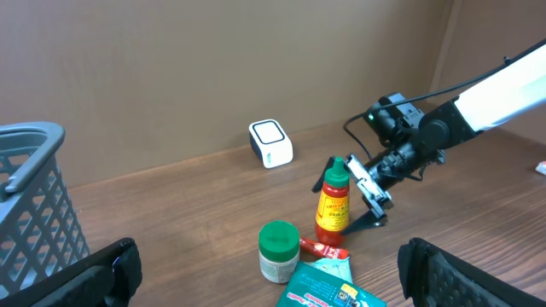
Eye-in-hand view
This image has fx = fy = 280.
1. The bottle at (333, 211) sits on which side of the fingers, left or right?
right
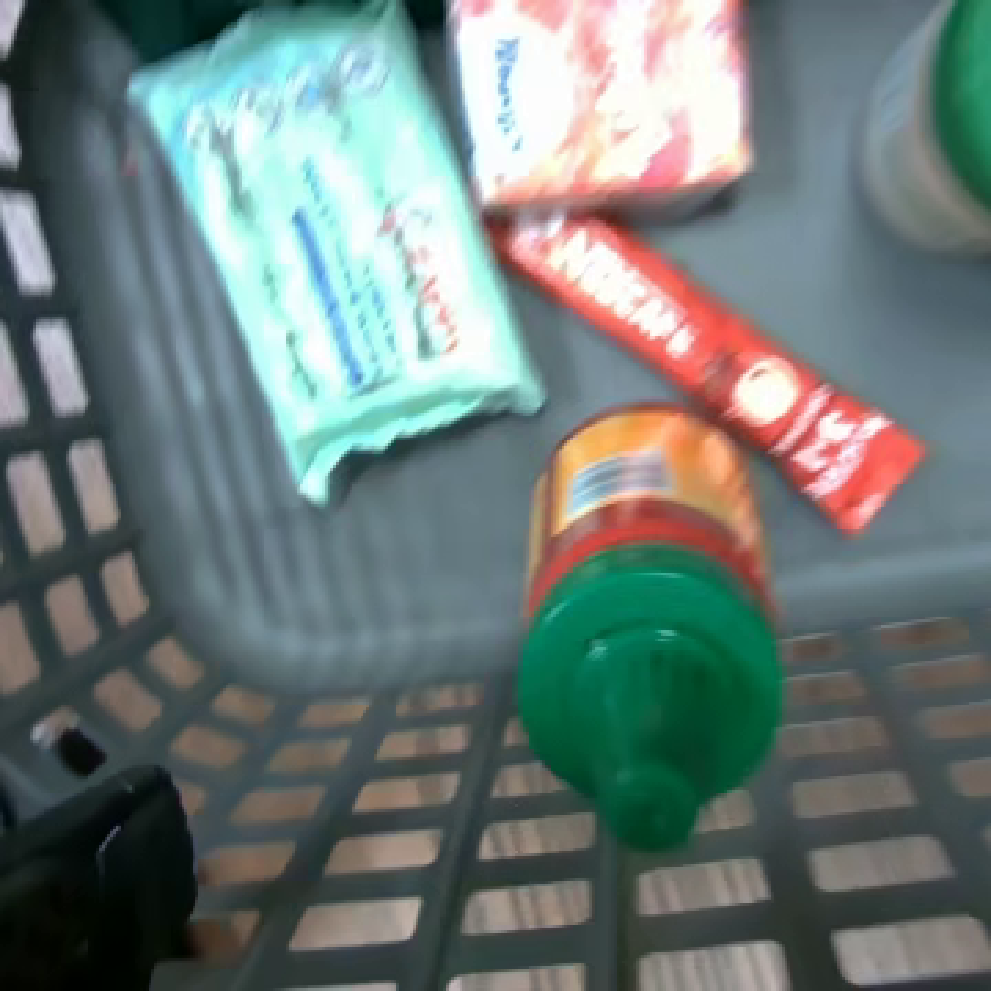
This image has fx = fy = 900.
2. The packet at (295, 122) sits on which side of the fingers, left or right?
left
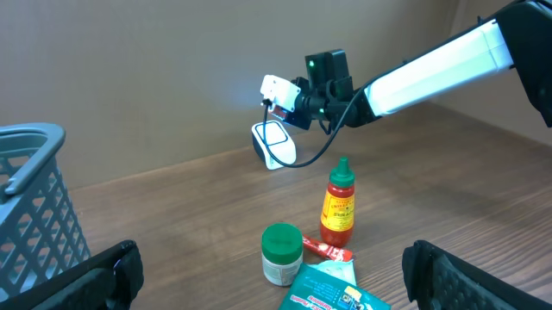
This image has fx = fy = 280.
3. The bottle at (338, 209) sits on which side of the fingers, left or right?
right
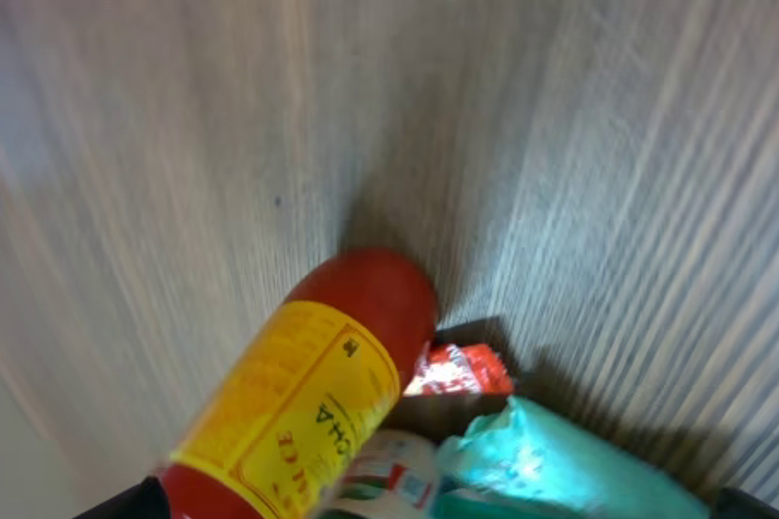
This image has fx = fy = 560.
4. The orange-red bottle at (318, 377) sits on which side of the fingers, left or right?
left
